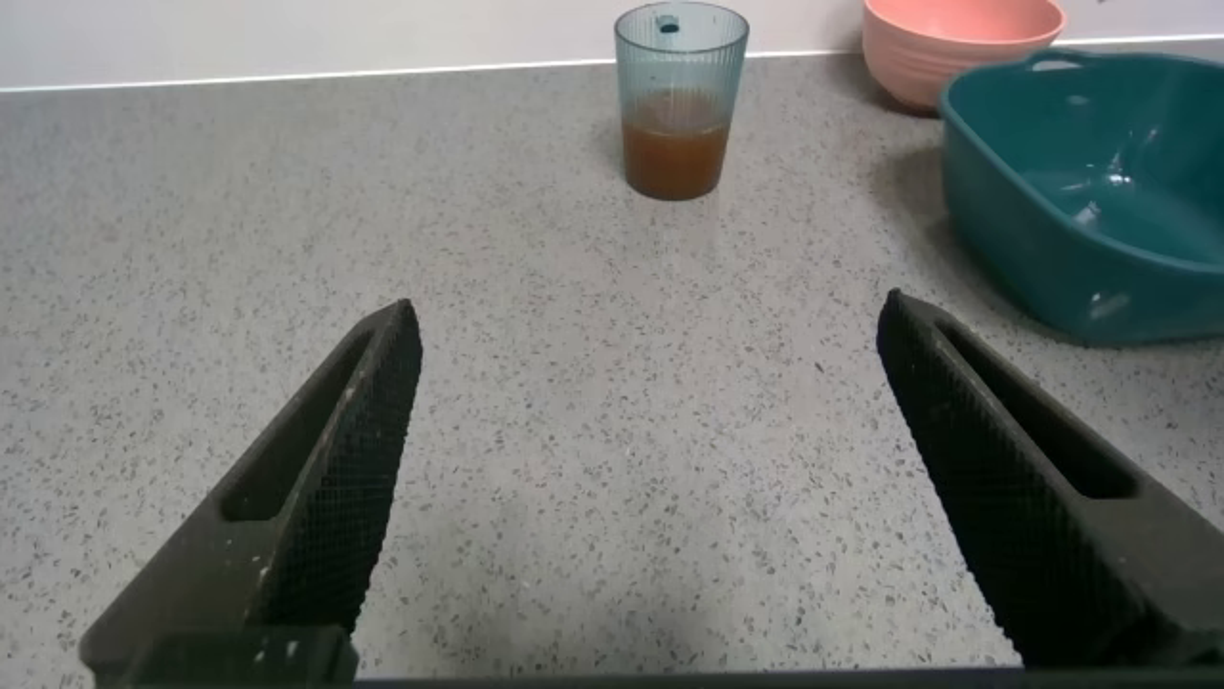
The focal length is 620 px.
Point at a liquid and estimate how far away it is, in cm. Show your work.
Position in the image: (674, 127)
Edge pixels: (624, 145), (725, 145)
Apparent size = 725 - 624 = 101 px
Physical size ≈ 6.9 cm
Distance = focal length · physical size / apparent size = 620 · 6.9 / 101 = 42.4 cm
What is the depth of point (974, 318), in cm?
35.3
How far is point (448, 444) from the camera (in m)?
0.304
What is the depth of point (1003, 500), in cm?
8.5
